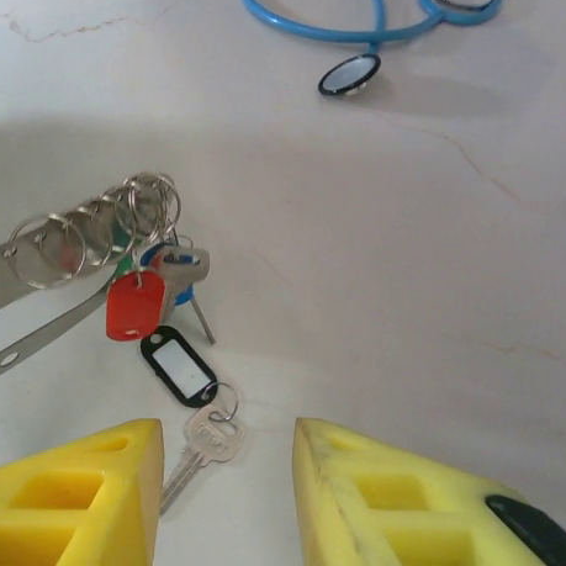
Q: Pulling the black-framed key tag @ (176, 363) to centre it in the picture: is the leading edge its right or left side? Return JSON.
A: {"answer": "right"}
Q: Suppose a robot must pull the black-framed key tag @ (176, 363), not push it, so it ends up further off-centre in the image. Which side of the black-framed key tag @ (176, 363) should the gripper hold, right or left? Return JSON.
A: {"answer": "left"}
